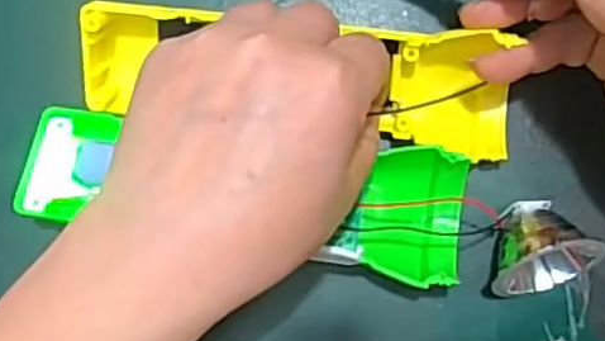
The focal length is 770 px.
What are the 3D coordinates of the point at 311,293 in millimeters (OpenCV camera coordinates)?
(4, 48, 307)

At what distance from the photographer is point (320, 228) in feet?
0.765

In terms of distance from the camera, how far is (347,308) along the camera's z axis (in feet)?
1.005

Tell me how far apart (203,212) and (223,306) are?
0.028 metres

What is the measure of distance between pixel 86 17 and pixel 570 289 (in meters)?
0.215

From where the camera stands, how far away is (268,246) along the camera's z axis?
0.220 metres

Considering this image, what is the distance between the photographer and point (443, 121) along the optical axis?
11.78 inches

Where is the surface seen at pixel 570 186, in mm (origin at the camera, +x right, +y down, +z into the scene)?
(109, 7, 303)

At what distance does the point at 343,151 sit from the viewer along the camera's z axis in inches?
8.96

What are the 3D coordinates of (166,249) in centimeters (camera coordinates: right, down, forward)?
(-3.6, 2.1, 21.3)

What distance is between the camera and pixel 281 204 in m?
0.218

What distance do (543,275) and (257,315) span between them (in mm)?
113

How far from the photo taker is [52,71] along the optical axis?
318mm

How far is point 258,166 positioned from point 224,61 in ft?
0.109

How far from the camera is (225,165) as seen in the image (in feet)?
0.702

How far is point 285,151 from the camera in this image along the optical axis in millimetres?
215
